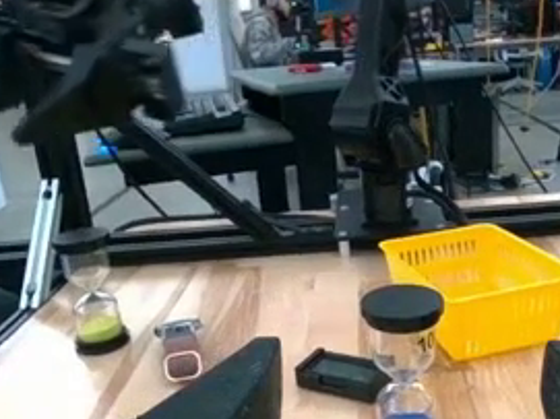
- Pixel x=418, y=176 or pixel x=501, y=405: which one is nearer the camera?
- Pixel x=501, y=405.
- Q: distance between pixel x=474, y=135 and pixel x=141, y=389?
- Around 248.9 cm.
- distance camera pixel x=339, y=331
- Around 56.3 cm.
- Distance of pixel x=141, y=389 from the lens?
- Around 51.0 cm.
- farther from camera: pixel x=232, y=209 or pixel x=474, y=135?
- Pixel x=474, y=135.
- What distance is pixel x=263, y=234 from the camera at?
- Around 77.5 cm.
